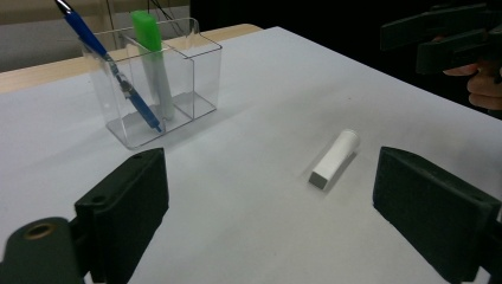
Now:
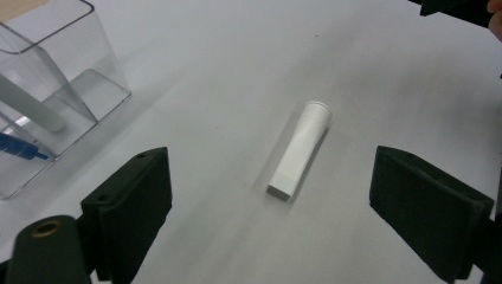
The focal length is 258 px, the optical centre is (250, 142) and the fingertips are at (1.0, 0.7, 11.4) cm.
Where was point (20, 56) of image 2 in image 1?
[184, 60]
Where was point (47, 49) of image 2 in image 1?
[195, 62]
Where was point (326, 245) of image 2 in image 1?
[352, 224]
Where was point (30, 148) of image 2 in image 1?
[156, 121]
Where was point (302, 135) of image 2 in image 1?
[337, 147]
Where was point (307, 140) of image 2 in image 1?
[340, 151]
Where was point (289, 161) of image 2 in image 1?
[327, 160]
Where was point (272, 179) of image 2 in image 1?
[315, 168]
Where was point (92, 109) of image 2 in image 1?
[193, 110]
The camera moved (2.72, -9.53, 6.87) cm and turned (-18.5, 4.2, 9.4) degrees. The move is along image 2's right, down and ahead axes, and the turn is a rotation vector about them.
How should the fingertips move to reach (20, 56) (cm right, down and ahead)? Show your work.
Match in image 1: (184, 60)
Lens distortion: small
Without the rotation = (184, 60) rotated by (18.5, -4.2, -9.4) degrees = (127, -33)
Parallax in x = 127 - 20 = 107 px
Pixels from centre = 127 - 250 = -123 px
Depth = (focal length · move right - pixels from centre · move ahead) / parallax = (258 · 2.72 - (-123) · 6.87) / 107 = (701.76 - (-845.01)) / 107 = 1546.77 / 107 = 14.5 cm
Right of the camera ≈ -13.1 cm
Down from the camera ≈ -4.9 cm
Offset = (right, down, depth) - fingertips = (-13.1, -4.9, 14.5) - (1.0, 0.7, 11.4) = (-14.1, -5.6, 3.1) cm
Would closing now pinch that exact spot? no
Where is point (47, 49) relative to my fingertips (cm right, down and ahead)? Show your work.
Match in image 1: (195, 62)
Lens distortion: small
Without the rotation = (195, 62) rotated by (18.5, -4.2, -9.4) degrees = (141, -32)
Parallax in x = 141 - 47 = 94 px
Pixels from centre = 141 - 250 = -109 px
Depth = (focal length · move right - pixels from centre · move ahead) / parallax = (258 · 2.72 - (-109) · 6.87) / 94 = (701.76 - (-748.83)) / 94 = 1450.59 / 94 = 15.4 cm
Right of the camera ≈ -12.3 cm
Down from the camera ≈ -5.6 cm
Offset = (right, down, depth) - fingertips = (-12.3, -5.6, 15.4) - (1.0, 0.7, 11.4) = (-13.3, -6.3, 4.0) cm
Would closing now pinch that exact spot? no
